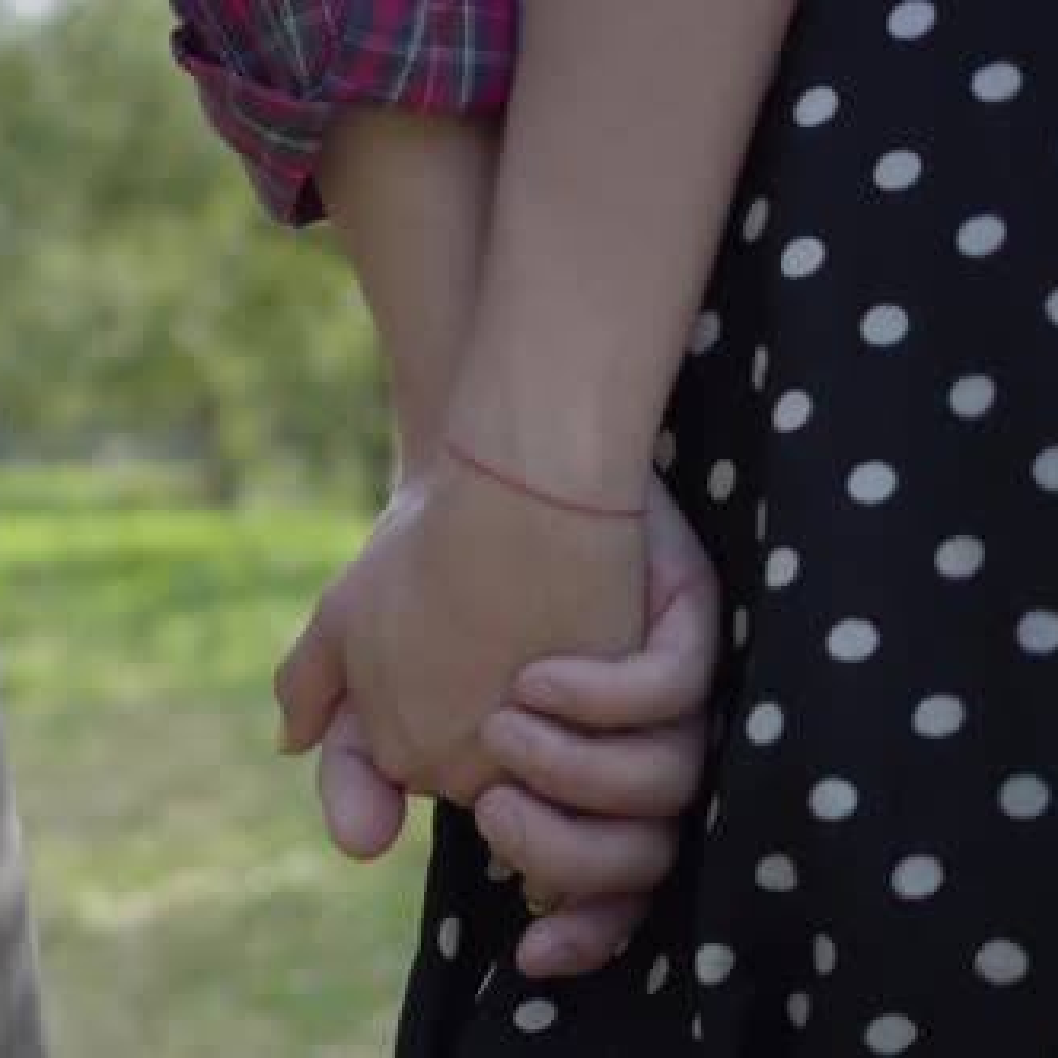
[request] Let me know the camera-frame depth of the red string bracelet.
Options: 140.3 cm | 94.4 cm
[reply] 94.4 cm
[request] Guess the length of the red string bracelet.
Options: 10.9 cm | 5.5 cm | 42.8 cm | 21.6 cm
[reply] 5.5 cm
